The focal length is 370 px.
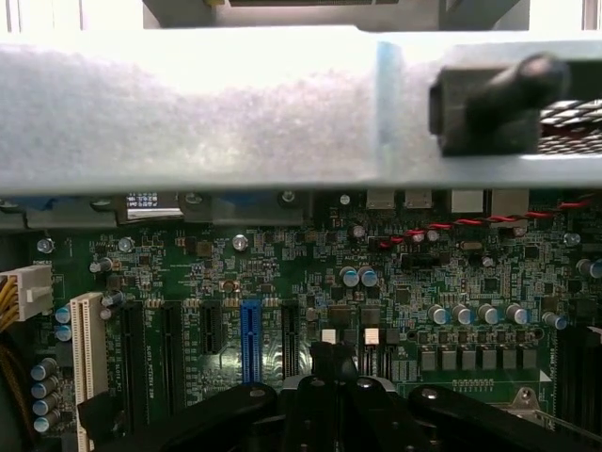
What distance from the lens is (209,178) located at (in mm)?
39

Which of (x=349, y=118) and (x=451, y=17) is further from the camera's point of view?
(x=451, y=17)

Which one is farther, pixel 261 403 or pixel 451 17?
pixel 451 17

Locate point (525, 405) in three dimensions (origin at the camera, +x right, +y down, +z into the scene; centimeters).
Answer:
(12.0, 9.3, 19.5)

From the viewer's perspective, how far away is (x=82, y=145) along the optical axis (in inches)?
1.51

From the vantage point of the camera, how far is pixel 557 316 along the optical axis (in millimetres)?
188

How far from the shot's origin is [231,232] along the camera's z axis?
0.19 metres

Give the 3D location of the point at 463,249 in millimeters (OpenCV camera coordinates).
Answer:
(84, 9, 190)

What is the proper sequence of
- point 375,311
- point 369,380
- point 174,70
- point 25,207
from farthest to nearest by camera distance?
1. point 375,311
2. point 369,380
3. point 25,207
4. point 174,70

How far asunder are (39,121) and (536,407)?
0.24m

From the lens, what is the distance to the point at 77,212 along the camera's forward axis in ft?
0.26

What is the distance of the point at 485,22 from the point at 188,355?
0.765ft

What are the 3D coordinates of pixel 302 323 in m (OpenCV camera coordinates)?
(0.001, 0.048, 0.193)

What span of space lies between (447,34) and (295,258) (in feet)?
0.52

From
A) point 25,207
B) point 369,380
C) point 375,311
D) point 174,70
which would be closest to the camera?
point 174,70

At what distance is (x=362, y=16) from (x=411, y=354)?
0.597ft

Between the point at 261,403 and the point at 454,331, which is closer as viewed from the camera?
the point at 261,403

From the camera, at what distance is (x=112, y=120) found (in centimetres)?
3.8

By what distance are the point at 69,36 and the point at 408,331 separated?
0.19m

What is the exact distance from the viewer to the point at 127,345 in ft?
0.61

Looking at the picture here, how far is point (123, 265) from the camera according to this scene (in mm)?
193

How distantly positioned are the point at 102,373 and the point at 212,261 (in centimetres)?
8.0

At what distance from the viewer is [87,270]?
19.2cm
